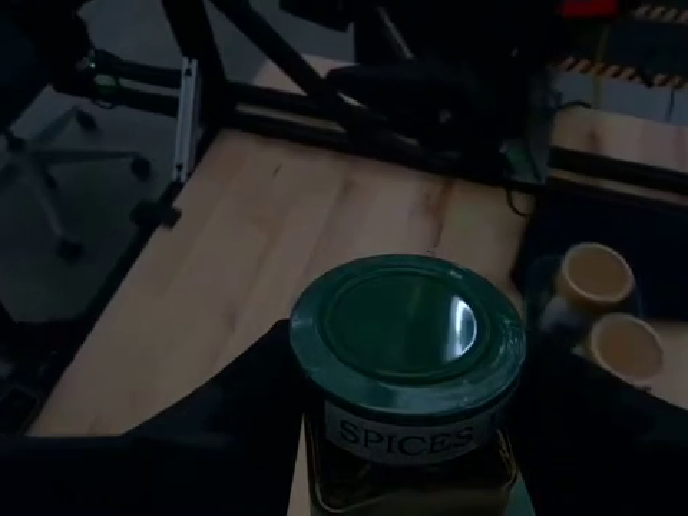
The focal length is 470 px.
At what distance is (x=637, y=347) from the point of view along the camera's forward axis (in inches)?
14.37

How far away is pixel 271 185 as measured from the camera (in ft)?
2.031

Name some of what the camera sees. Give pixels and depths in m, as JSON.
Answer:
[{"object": "glossy round green-lidded jar", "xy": [410, 380], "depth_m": 0.077}]

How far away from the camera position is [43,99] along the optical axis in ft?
6.324

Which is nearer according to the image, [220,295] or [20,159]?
[220,295]

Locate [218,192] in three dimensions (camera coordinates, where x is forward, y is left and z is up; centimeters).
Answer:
(61.7, 16.2, 8.5)

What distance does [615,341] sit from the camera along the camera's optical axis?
36.8 centimetres

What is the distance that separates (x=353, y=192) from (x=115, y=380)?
1.135ft

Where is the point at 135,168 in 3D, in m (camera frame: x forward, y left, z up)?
(1.724, 0.754, 0.325)

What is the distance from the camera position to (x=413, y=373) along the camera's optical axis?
7.8 centimetres

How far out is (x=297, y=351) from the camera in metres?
0.083

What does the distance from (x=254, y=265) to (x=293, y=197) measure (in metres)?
0.110

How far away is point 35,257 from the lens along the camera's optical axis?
5.072 feet

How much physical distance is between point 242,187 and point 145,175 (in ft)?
4.157

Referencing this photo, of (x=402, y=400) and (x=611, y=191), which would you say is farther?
(x=611, y=191)

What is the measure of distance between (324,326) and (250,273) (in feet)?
1.561

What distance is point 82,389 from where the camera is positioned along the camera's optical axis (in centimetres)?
48.5

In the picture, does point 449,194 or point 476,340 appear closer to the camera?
point 476,340
